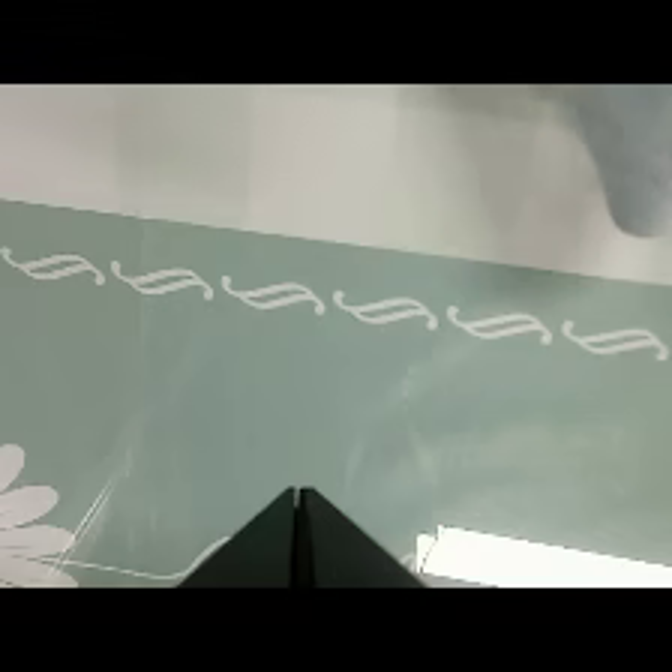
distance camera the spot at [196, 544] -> 27.3 cm
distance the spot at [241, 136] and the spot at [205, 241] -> 3.4 cm
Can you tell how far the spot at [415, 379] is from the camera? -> 23.4 cm
